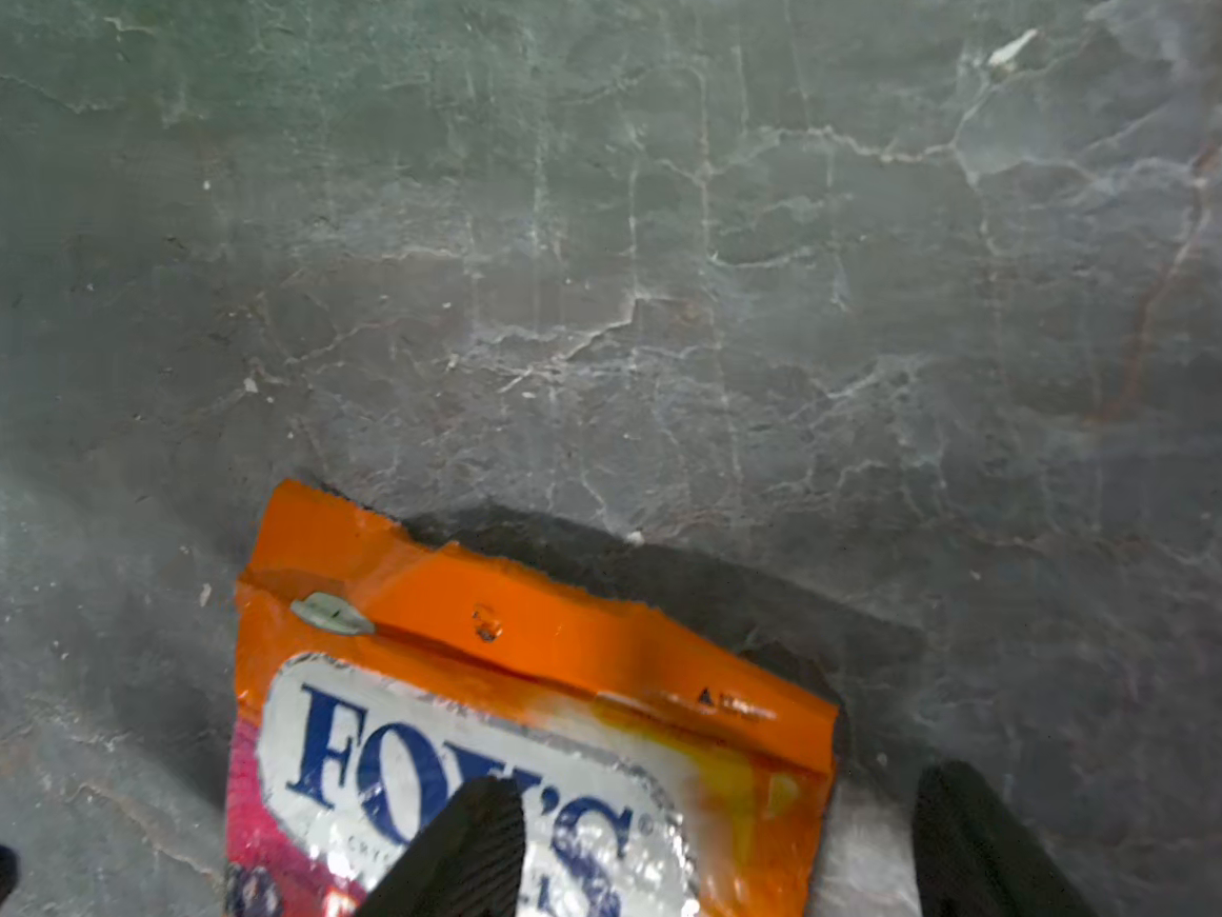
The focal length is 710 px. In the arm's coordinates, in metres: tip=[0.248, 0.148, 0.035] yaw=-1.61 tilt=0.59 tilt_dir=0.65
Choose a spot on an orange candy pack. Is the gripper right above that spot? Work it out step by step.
Orange candy pack: pixel (427, 671)
Spot straight below the gripper: (755, 786)
Gap right in the picture ≈ -0.057 m
Gap up in the picture ≈ 0.010 m
Picture right, in the arm's axes = (cos(yaw), sin(yaw)) = (cos(-1.61), sin(-1.61)) = (-0.039, -0.999)
Picture up, in the arm's axes = (-sin(yaw), cos(yaw)) = (0.999, -0.039)
Move = gap right × picture right + gap up × picture up = -0.057 × (-0.039, -0.999) + 0.010 × (0.999, -0.039) = (0.012, 0.057) m
New position = tip + move = (0.248, 0.148) + (0.012, 0.057) = (0.260, 0.205) m
Distance to move = √(0.012² + 0.057²) = 0.058 m
Lined up (within 0.02 m)? 0.058 ≥ 0.02, so no
